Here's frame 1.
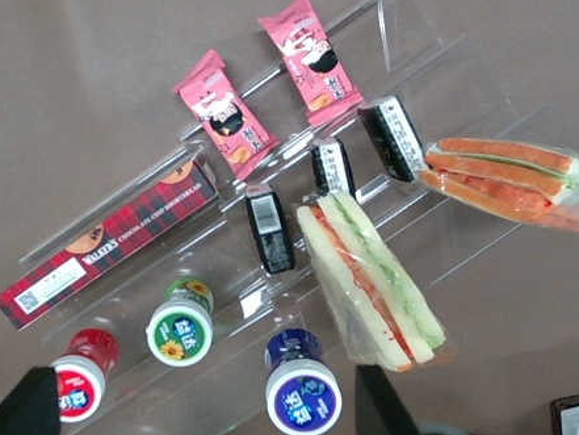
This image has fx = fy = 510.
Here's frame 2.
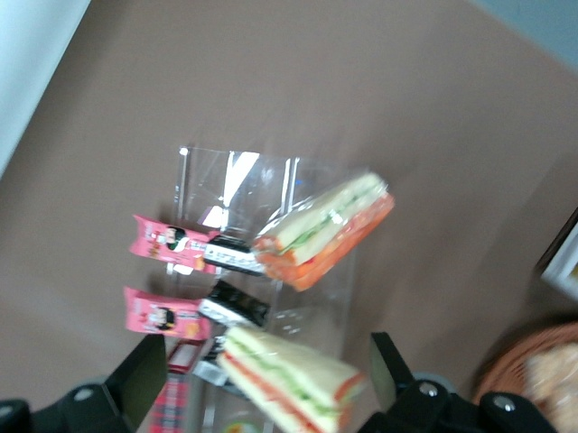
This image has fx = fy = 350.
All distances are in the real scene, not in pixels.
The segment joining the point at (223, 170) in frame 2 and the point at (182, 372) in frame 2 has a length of 275 millimeters.
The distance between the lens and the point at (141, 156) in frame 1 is 559 millimeters.
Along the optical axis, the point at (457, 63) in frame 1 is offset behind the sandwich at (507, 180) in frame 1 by 211 millimeters.
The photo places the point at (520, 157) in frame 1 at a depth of 358 millimeters.
